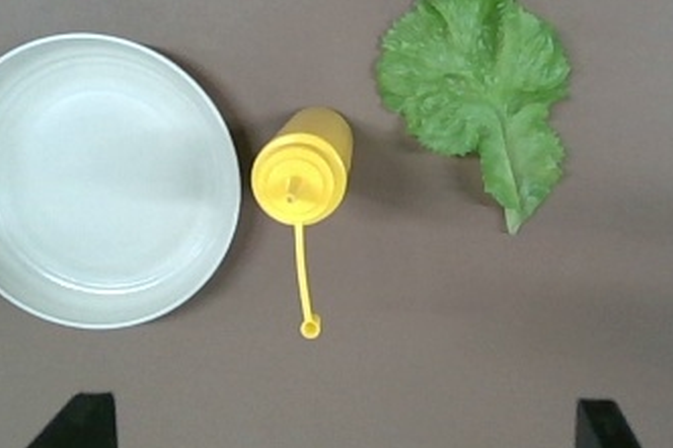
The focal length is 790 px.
Q: Which direction, left or right, would the lettuce located at <473, 71> need to go to end up on the other side of the yellow squeeze bottle located at <303, 167> as seen by the camera?
A: Left
Q: If I tell a helper to swap the lettuce located at <473, 71> with the yellow squeeze bottle located at <303, 167>, in which direction would they carry the lettuce located at <473, 71> across the image, left or right?
A: Left
